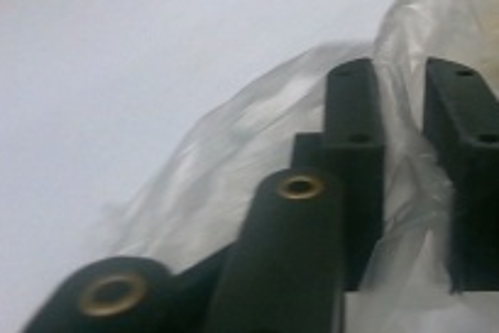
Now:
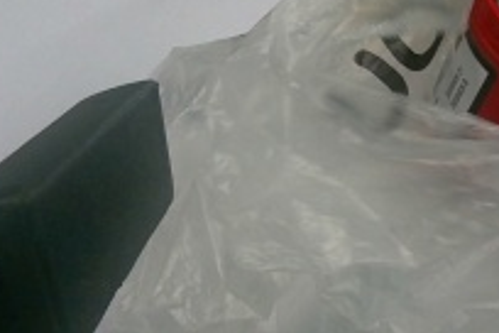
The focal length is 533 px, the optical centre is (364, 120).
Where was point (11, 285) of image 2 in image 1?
on the gripper
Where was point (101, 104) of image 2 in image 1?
on the gripper
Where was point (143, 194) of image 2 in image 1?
on the gripper
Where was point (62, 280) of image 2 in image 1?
on the gripper
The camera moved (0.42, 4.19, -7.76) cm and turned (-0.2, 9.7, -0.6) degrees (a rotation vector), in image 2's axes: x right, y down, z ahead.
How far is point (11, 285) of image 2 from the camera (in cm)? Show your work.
Match in image 1: it moves with the camera, so can't triangulate
Estimated depth ≈ 5.9 cm
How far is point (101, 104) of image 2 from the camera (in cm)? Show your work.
Match in image 1: it moves with the camera, so can't triangulate
Estimated depth ≈ 7.7 cm
